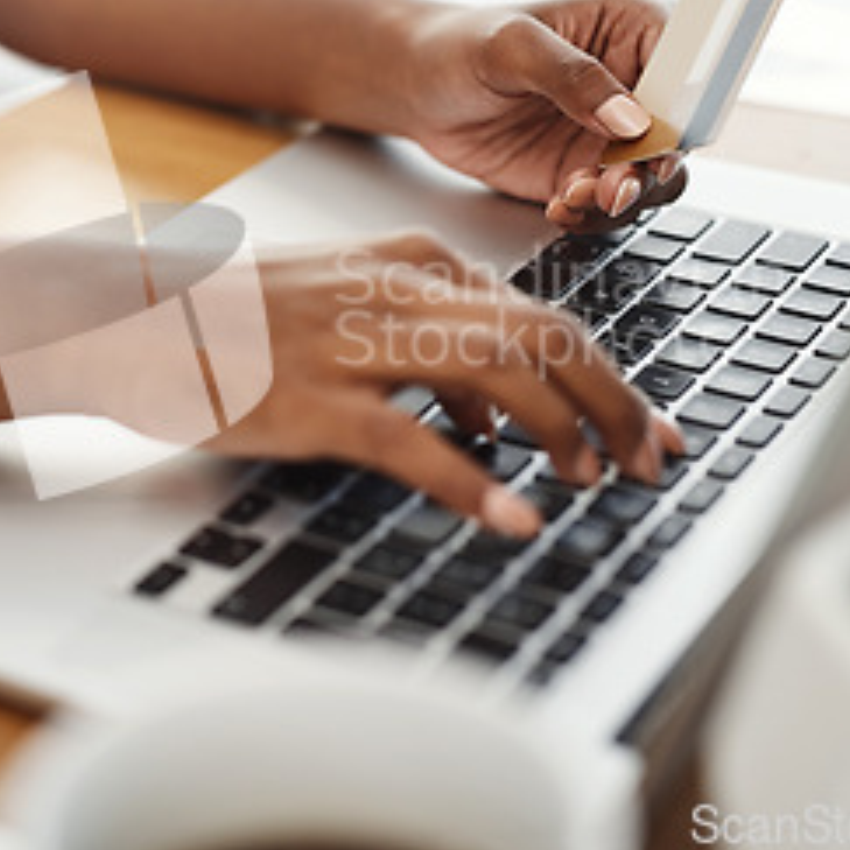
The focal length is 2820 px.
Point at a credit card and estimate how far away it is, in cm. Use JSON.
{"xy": [715, 33], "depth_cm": 87.6}
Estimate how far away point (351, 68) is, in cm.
97.9
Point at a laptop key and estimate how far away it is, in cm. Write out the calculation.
Location: (274, 582)
Edge pixels: (222, 617), (330, 550)
Size in the image = √((330 - 222)² + (617 - 550)²) = 127 px
True size ≈ 3.2 cm
Distance = focal length × true size / size in the image = 2820 × 3.2 / 127 = 71.1 cm
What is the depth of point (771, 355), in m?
0.820
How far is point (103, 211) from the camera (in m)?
0.930
